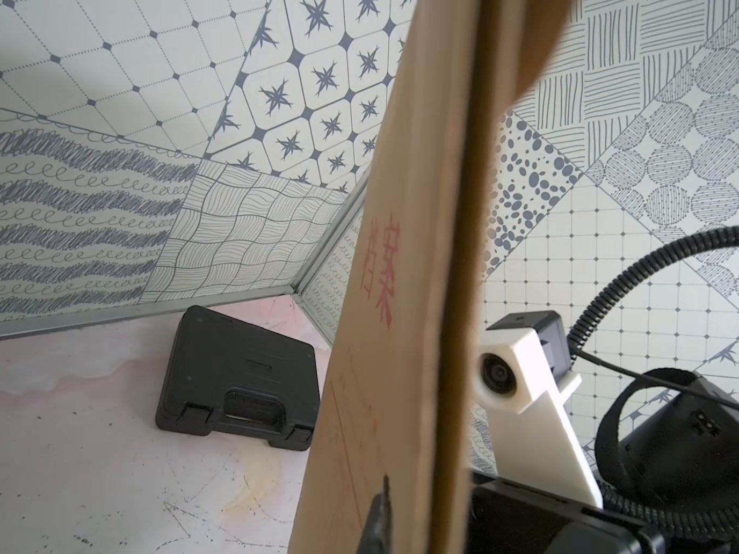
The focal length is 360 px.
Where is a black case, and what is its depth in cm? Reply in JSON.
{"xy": [241, 380], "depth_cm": 54.4}
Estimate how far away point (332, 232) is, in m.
0.892
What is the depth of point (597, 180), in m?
0.644
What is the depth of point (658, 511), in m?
0.176
